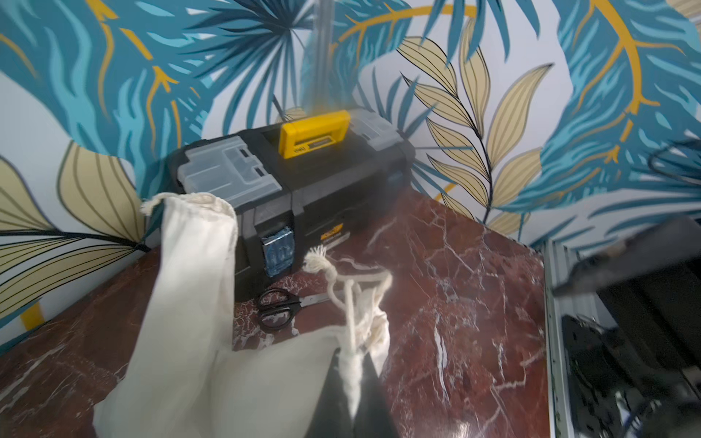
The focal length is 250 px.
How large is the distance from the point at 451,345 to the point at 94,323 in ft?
1.858

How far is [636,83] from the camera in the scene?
17.08 inches

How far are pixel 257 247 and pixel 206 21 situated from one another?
1.143 ft

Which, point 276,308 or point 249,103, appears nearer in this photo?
point 276,308

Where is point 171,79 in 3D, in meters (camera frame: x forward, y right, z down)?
(0.376, -0.273, -0.200)

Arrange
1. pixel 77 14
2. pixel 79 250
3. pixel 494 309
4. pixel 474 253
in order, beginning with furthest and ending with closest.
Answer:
pixel 474 253
pixel 494 309
pixel 79 250
pixel 77 14

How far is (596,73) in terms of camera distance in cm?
44.8

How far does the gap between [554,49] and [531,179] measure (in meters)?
0.260

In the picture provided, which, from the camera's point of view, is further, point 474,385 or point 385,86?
point 385,86

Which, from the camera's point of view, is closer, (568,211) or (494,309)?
(494,309)

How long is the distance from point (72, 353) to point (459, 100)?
80.5cm

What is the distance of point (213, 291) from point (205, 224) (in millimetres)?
52

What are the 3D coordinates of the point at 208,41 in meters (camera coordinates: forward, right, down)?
(0.401, -0.232, -0.270)

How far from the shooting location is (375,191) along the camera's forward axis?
18.33 inches

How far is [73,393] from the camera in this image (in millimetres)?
308

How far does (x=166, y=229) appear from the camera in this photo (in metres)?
0.200

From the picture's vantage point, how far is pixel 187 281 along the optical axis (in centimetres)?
19.3

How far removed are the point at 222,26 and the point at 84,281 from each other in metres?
0.442

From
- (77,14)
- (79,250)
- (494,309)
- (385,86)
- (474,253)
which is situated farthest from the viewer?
(385,86)

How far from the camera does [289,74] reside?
0.609m

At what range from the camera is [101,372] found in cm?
32.6

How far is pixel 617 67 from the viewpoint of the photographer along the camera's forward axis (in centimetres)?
43.2

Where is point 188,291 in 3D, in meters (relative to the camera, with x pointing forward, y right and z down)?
(0.194, -0.128, 0.054)
